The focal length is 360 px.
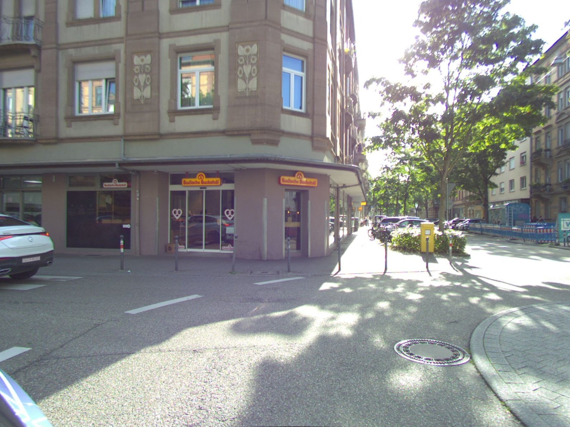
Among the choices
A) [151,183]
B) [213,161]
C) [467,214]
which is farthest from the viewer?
[467,214]

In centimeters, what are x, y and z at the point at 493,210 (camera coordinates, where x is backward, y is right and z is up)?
(-3855, 2289, 27)

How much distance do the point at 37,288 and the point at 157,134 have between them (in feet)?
21.6

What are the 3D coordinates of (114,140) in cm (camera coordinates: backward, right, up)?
(-1314, -624, 260)

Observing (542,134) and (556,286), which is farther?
(542,134)

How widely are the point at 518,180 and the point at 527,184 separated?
261cm

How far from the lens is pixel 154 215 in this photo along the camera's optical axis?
12603 mm

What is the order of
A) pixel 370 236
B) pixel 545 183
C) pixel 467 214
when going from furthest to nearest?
pixel 467 214 > pixel 545 183 > pixel 370 236

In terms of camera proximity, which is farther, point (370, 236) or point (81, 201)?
point (370, 236)

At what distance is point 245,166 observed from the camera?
11388mm

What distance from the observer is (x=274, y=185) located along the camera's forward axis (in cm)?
1182

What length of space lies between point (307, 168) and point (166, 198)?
5352mm

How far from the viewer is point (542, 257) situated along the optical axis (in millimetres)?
14437

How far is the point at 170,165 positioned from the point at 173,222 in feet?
8.54

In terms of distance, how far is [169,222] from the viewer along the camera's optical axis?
43.4 feet

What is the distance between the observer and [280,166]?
11.2 meters

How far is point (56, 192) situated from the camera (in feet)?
44.5

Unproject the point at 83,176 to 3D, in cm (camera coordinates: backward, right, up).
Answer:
(-1321, -737, 132)

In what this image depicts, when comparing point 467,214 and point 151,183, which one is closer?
point 151,183

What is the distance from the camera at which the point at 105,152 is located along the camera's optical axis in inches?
520

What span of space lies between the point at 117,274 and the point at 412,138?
15.0m

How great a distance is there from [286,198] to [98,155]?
731 cm

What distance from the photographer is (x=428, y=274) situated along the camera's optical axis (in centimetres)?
956
